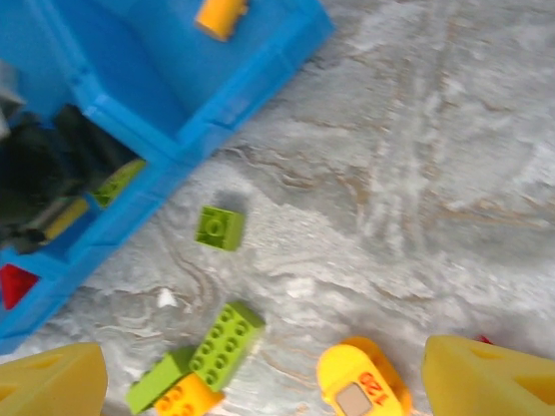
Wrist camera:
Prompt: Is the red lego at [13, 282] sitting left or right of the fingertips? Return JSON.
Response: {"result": "left"}

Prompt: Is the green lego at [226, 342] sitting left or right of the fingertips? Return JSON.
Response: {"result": "left"}

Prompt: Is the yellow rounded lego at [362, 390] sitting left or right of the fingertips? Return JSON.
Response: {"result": "right"}

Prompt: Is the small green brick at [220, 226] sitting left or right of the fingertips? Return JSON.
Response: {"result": "left"}

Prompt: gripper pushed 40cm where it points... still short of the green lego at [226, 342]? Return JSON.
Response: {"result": false}

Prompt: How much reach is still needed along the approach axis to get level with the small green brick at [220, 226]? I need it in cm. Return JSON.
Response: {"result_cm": 20.8}

